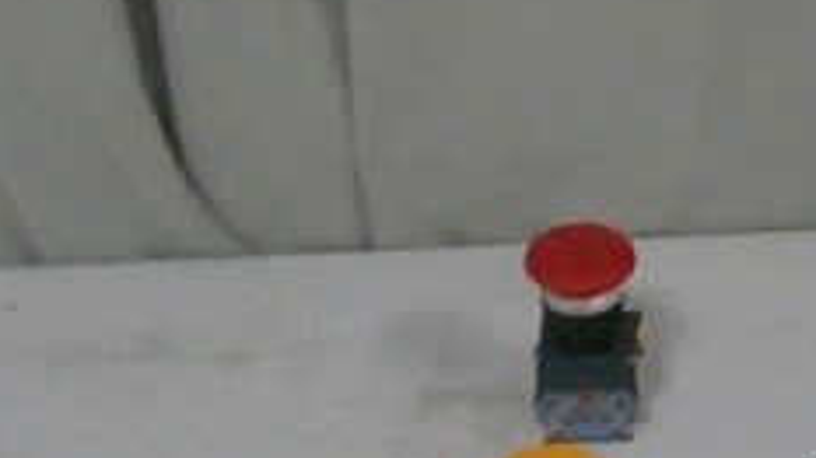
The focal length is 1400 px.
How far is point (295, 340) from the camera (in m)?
0.56
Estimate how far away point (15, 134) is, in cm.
53.9
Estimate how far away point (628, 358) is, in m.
0.49
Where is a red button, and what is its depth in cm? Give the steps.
Pixel: (579, 260)
Endpoints: (527, 260), (635, 260)
Apparent size = 635 - 527 = 108 px
Actual size ≈ 3.7 cm
Distance from the camera = focal length × actual size / apparent size = 1400 × 3.7 / 108 = 48.0 cm
